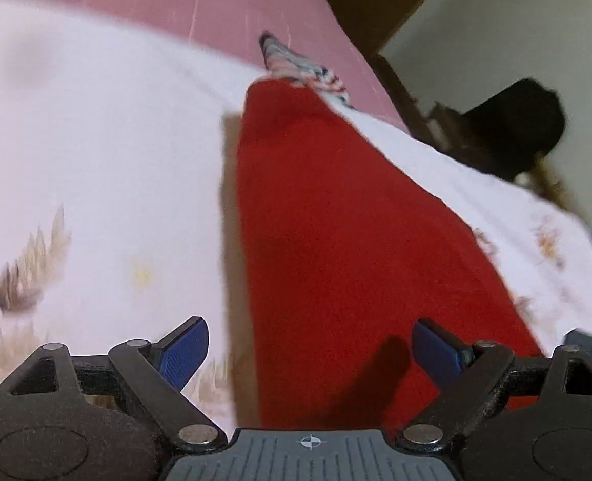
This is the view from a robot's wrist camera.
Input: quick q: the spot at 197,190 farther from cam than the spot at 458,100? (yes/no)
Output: no
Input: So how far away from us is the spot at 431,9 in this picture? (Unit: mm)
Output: about 2840 mm
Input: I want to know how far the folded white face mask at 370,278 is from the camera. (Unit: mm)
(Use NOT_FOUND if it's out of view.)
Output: NOT_FOUND
